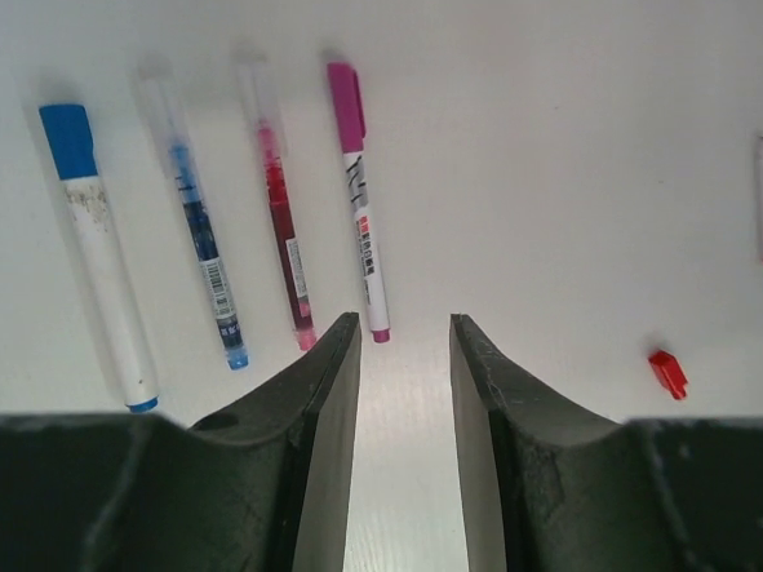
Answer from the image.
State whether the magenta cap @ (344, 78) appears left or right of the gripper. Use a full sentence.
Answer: The lateral correction needed for the magenta cap @ (344, 78) is to the left.
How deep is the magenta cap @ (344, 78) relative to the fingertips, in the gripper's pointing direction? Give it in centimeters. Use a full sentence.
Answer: In the pointing direction, the distance still to close between the jaws and the magenta cap @ (344, 78) is 13.8 cm.
